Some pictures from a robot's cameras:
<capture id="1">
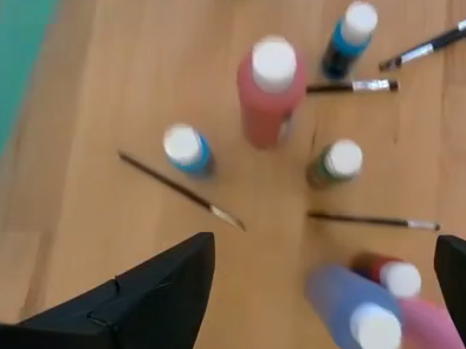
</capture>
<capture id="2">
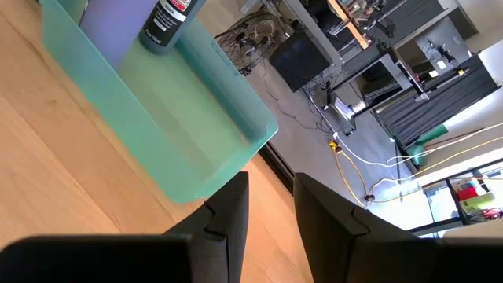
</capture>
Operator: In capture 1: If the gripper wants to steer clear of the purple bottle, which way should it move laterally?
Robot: Left.
